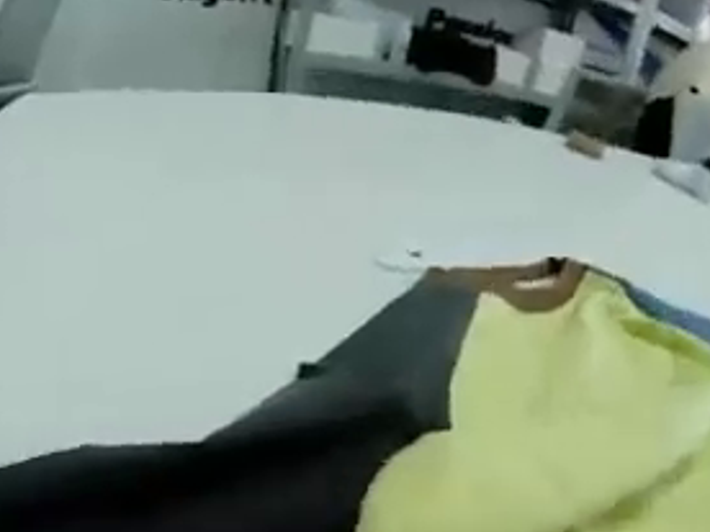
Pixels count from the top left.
- Depth estimate for the point at [111, 129], please. In millimetres, please.
- 613 millimetres
- Tell me the distance from the camera to the point at [482, 350]. In millimetres, please.
- 296 millimetres
- Need the farther of the point at [307, 183] and the point at [672, 420] from the camera.
- the point at [307, 183]
- The point at [397, 291] closer than 160 millimetres to the lens? Return a boolean.
- false
- Would you say the point at [654, 55] or the point at [52, 373] is farther from the camera?
- the point at [654, 55]
- Distance of the point at [307, 183] relative to the point at [52, 373]? In millimetres, please.
- 328 millimetres
